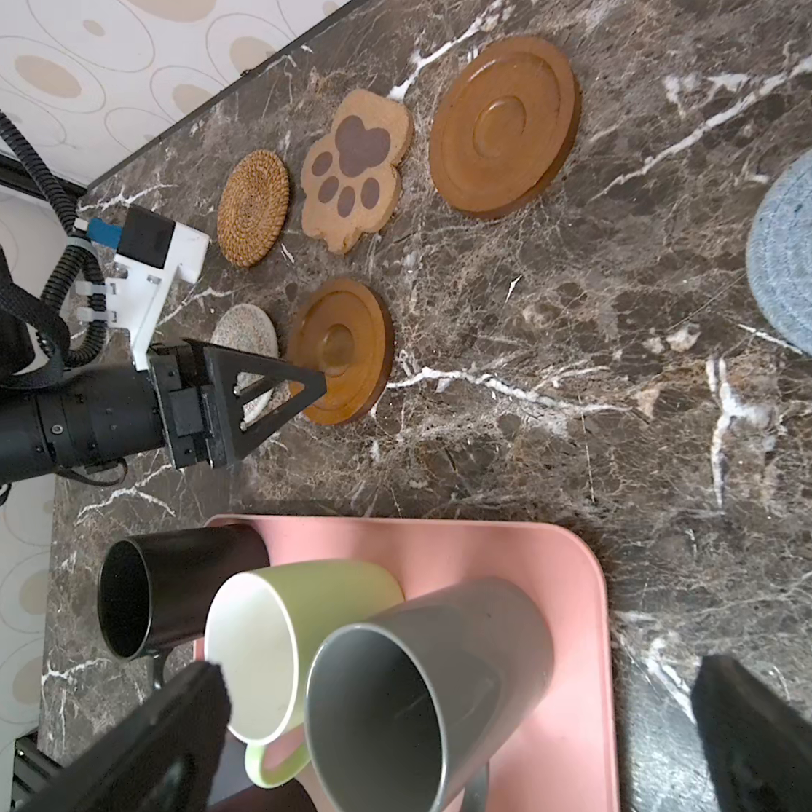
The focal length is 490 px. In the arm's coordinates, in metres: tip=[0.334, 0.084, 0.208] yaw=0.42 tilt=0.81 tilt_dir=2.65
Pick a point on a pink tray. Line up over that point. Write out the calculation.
Pink tray: pixel (551, 802)
Going straight down, the gripper lands at: (657, 556)
Offset right in the picture ≈ -0.063 m
Offset up in the picture ≈ -0.129 m
Picture right, in the arm's axes = (cos(yaw), sin(yaw)) = (cos(0.42), sin(0.42)) = (0.913, 0.408)
Picture up, in the arm's axes = (-sin(yaw), cos(yaw)) = (-0.408, 0.913)
Move = offset right × picture right + offset up × picture up = -0.063 × (0.913, 0.408) + (-0.129) × (-0.408, 0.913) = (-0.005, -0.143) m
Target = tip + move = (0.334, 0.084) + (-0.005, -0.143) = (0.329, -0.059) m
Distance to move = √((-0.005)² + (-0.143)²) = 0.143 m
Lined up before moving (within 0.02 m)? 0.143 ≥ 0.02, so no
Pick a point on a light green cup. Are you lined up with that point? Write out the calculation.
Light green cup: pixel (265, 617)
Going straight down, the gripper lands at: (657, 556)
Offset right in the picture ≈ -0.217 m
Offset up in the picture ≈ -0.040 m
Picture right, in the arm's axes = (cos(yaw), sin(yaw)) = (cos(0.42), sin(0.42)) = (0.913, 0.408)
Picture up, in the arm's axes = (-sin(yaw), cos(yaw)) = (-0.408, 0.913)
Move = offset right × picture right + offset up × picture up = -0.217 × (0.913, 0.408) + (-0.040) × (-0.408, 0.913) = (-0.182, -0.125) m
Target = tip + move = (0.334, 0.084) + (-0.182, -0.125) = (0.152, -0.041) m
Distance to move = √((-0.182)² + (-0.125)²) = 0.221 m
Lined up (within 0.02 m)? 0.221 ≥ 0.02, so no
